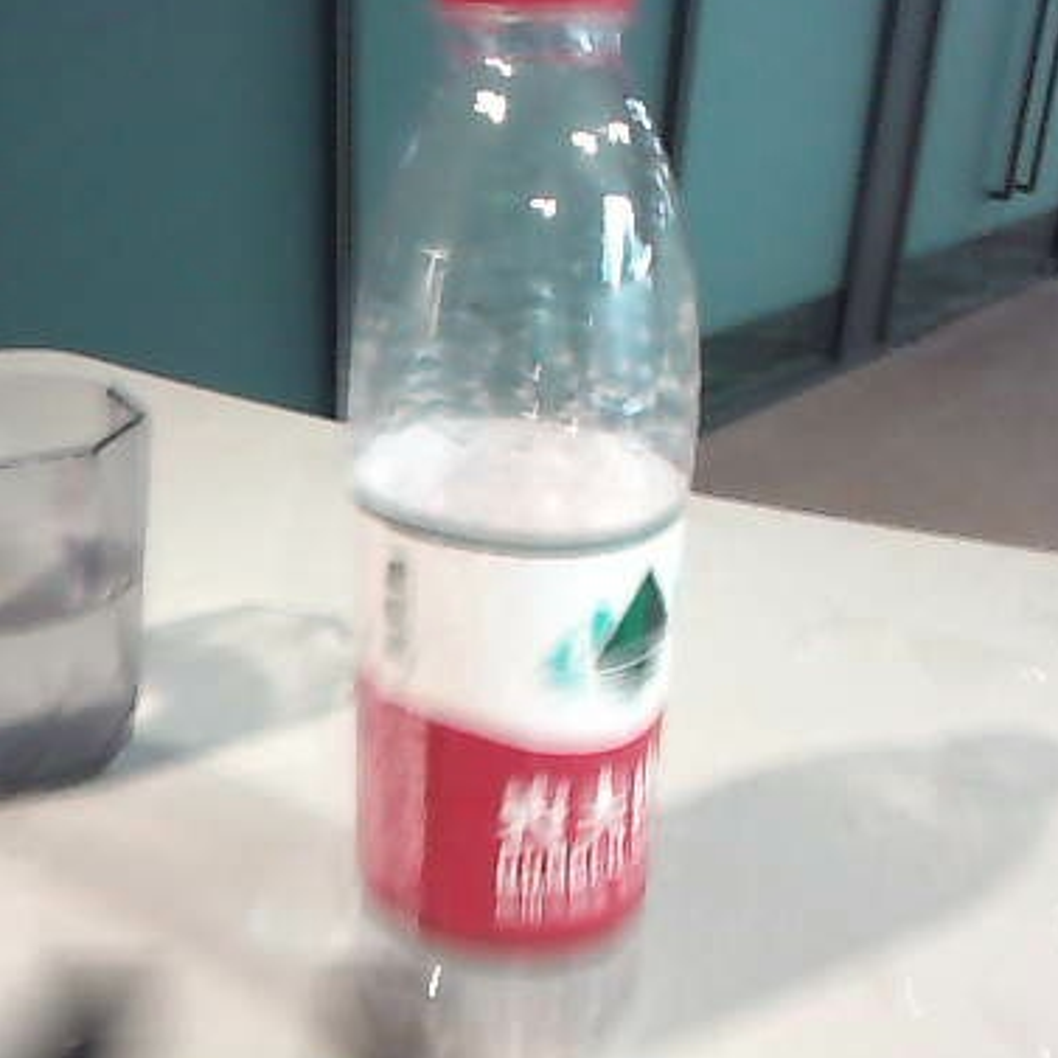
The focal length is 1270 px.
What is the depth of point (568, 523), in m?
0.21
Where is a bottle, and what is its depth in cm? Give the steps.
Position in the image: (526, 307)
Opposite edges: (355, 475), (688, 475)
Size in the image = 688 - 355 = 333 px
True size ≈ 5.8 cm
Distance = focal length · true size / size in the image = 1270 · 5.8 / 333 = 22.1 cm
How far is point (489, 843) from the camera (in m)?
0.24
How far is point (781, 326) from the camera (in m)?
3.33
